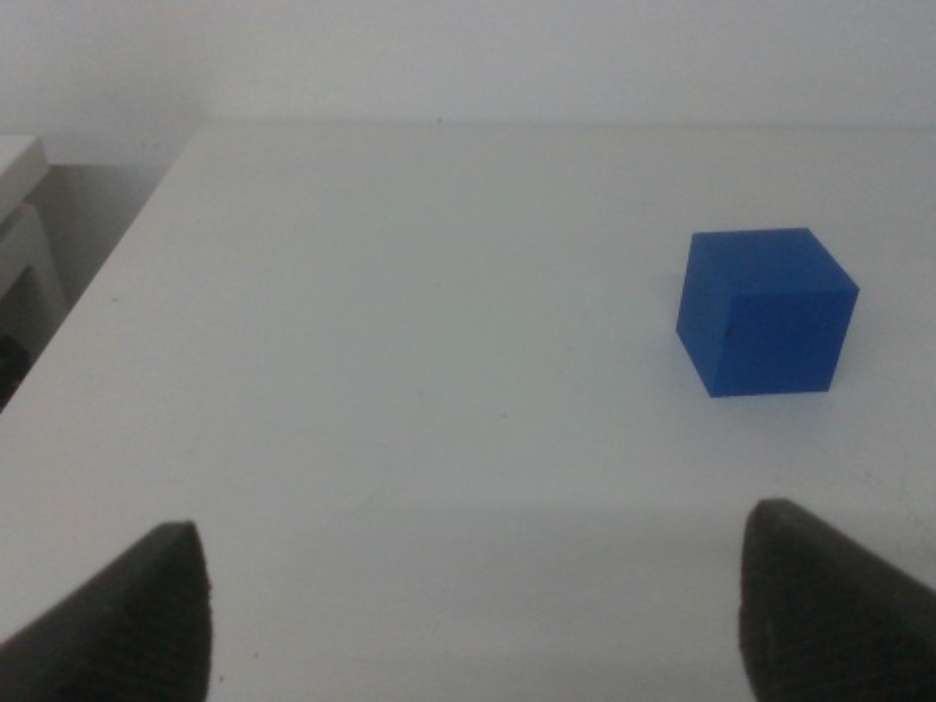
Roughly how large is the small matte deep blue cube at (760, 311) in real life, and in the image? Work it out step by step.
Actual span ≈ 7.3 cm
Endpoints: (678, 315), (850, 308)
Apparent span = √((850 − 678)² + (315 − 308)²) = 172 px
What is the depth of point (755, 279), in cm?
34.4
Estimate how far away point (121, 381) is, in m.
0.381
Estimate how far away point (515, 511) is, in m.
0.314
